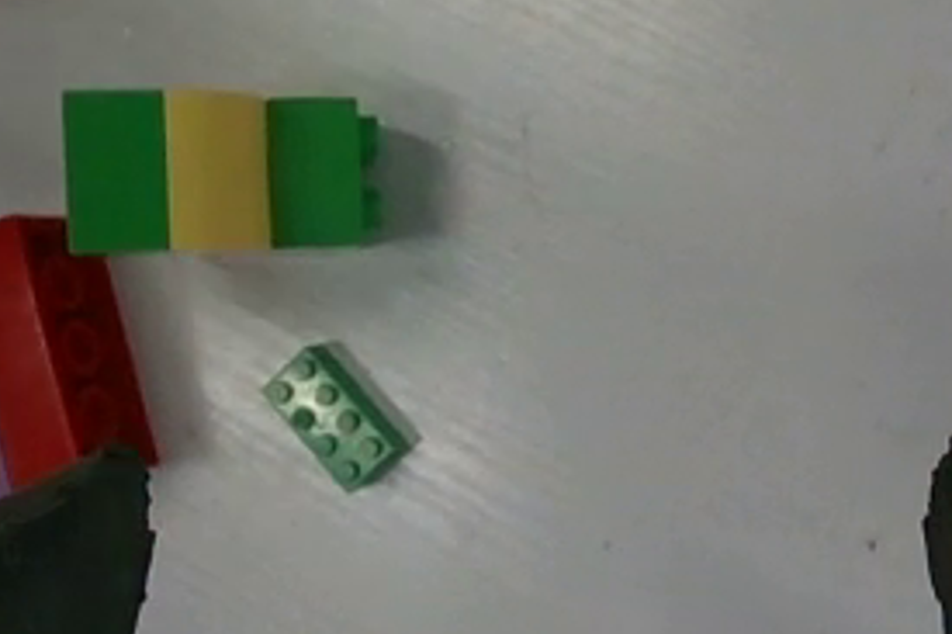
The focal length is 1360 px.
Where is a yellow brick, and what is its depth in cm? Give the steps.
Pixel: (219, 129)
Edge pixels: (218, 95), (218, 251)
Size in the image = 251 - 95 = 156 px
Actual size ≈ 3.1 cm
Depth = focal length * actual size / size in the image = 1360 * 3.1 / 156 = 27.0 cm
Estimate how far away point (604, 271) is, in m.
0.304
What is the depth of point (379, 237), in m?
0.316
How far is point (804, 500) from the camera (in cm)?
29.5
